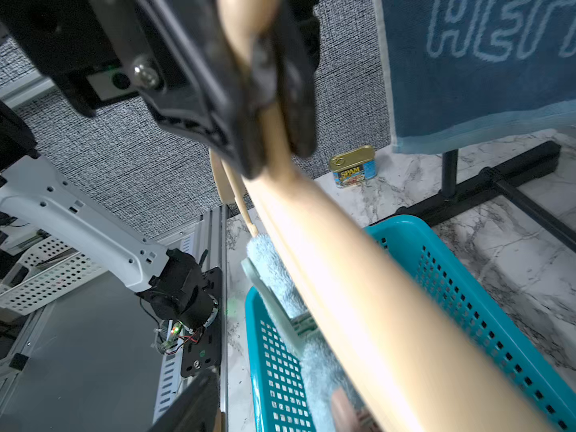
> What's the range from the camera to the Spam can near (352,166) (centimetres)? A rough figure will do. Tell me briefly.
Measured from the camera, the Spam can near (352,166) is 59 centimetres away.
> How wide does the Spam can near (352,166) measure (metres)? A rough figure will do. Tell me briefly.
The real width of the Spam can near (352,166) is roughly 0.09 metres.
